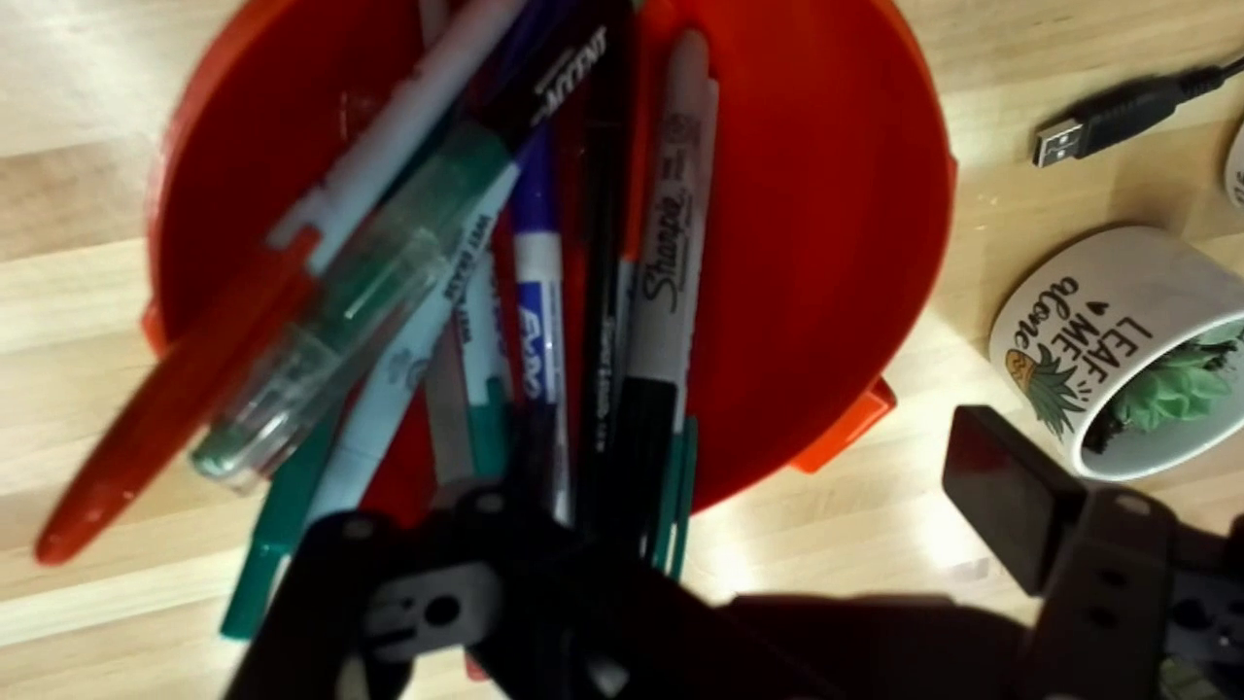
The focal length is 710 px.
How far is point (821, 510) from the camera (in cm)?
34.1
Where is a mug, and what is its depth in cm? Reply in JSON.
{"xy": [827, 242], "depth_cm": 16.2}
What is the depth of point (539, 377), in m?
0.149
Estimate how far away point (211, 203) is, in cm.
11.9
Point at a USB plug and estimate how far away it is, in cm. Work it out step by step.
Location: (1093, 127)
Edge pixels: (1115, 86), (1136, 136)
Apparent span = √((1136 − 1115)² + (136 − 86)²) = 54 px
Real span ≈ 1.7 cm
Depth = focal length × real span ÷ apparent span = 710 × 1.7 ÷ 54 = 22.4 cm
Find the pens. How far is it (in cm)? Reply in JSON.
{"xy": [545, 339], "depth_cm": 14.9}
